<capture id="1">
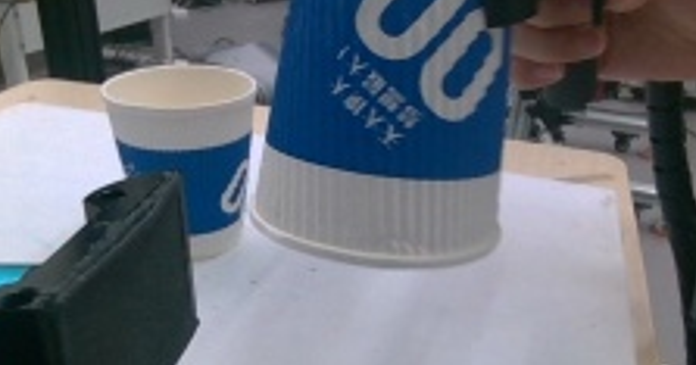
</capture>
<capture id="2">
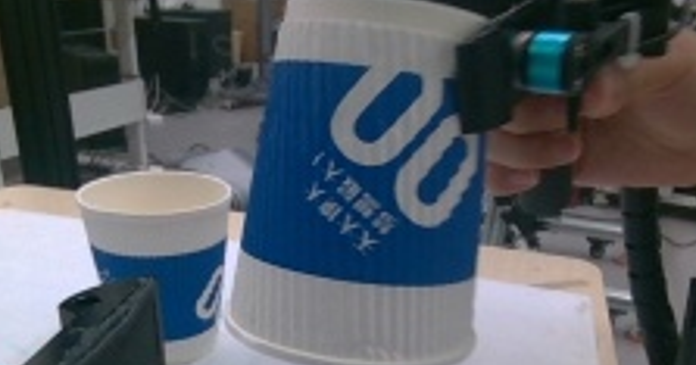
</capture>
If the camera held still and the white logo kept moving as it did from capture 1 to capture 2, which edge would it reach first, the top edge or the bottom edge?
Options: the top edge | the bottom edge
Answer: the bottom edge
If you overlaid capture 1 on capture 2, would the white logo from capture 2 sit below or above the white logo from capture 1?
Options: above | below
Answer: below
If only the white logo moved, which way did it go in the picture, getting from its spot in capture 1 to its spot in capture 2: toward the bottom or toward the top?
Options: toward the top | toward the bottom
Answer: toward the bottom
